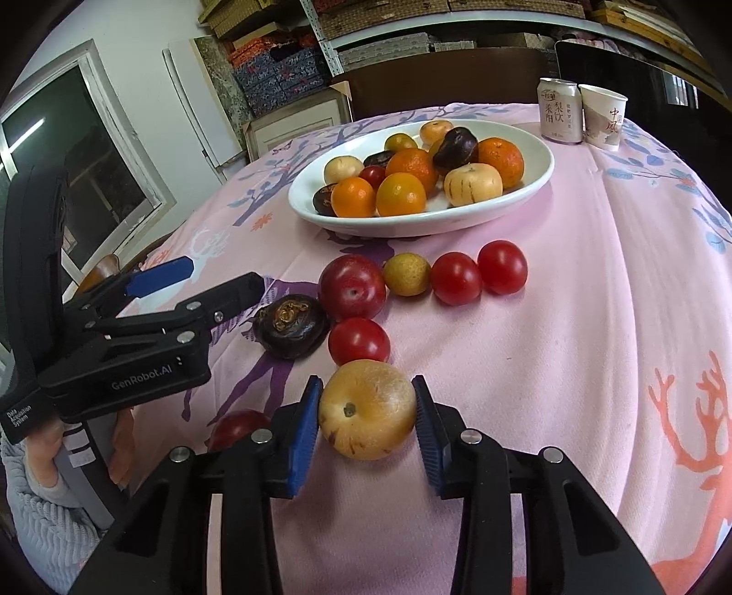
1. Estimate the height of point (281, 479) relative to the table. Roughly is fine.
6 cm
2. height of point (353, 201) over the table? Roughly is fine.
3 cm
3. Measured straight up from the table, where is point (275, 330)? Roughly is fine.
2 cm
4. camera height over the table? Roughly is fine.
12 cm
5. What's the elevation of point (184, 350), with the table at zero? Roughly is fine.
8 cm
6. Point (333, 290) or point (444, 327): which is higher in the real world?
Point (333, 290)
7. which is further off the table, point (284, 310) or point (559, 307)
Point (284, 310)
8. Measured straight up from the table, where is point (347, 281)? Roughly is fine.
3 cm
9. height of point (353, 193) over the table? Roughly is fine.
4 cm
